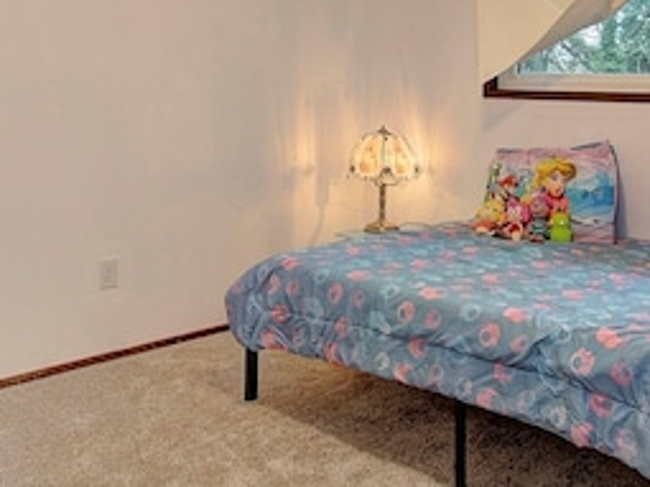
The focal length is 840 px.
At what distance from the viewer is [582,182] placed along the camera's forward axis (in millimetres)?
3475

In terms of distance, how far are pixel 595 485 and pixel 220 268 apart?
2090mm

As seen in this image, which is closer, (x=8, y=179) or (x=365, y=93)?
(x=8, y=179)

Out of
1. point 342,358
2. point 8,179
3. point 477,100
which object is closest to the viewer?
point 342,358

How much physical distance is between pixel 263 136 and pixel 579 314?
7.15ft

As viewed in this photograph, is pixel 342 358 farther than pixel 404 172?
No

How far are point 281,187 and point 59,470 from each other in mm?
1915

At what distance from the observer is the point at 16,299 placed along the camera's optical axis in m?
3.40

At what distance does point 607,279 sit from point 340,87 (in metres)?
2.11

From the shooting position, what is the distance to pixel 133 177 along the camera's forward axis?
368 cm

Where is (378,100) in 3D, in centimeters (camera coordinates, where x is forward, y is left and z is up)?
(454, -30, 78)

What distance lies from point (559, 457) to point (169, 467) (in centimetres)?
122

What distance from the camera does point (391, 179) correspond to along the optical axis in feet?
14.0

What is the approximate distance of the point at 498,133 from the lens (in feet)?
13.2

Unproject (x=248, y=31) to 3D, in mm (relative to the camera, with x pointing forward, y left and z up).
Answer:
(3971, 359, 1012)

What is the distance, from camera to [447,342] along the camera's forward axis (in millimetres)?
2496

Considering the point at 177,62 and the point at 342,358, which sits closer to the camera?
the point at 342,358

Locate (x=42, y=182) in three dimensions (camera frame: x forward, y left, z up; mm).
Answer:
(3396, 1098, 252)

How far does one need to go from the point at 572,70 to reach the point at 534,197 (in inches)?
29.4

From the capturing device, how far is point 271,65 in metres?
4.10

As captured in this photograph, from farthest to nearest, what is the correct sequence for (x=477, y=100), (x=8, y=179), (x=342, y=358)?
(x=477, y=100) > (x=8, y=179) > (x=342, y=358)

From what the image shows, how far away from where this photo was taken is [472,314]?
8.02ft

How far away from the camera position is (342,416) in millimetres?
3108
